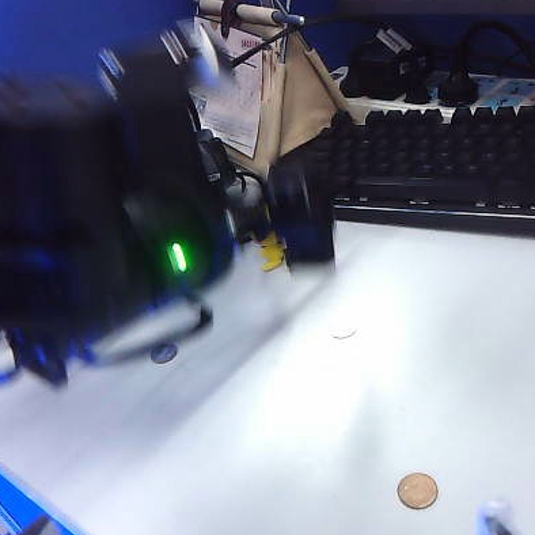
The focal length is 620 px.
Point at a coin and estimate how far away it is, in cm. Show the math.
Position in the image: (416, 490)
Opposite edges: (397, 490), (439, 490)
Size in the image = 439 - 397 = 42 px
True size: about 2.1 cm
Distance from the camera = focal length * true size / size in the image = 620 * 2.1 / 42 = 31.0 cm
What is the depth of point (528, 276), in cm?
43.4
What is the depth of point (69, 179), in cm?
22.8
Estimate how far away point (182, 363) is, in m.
0.433
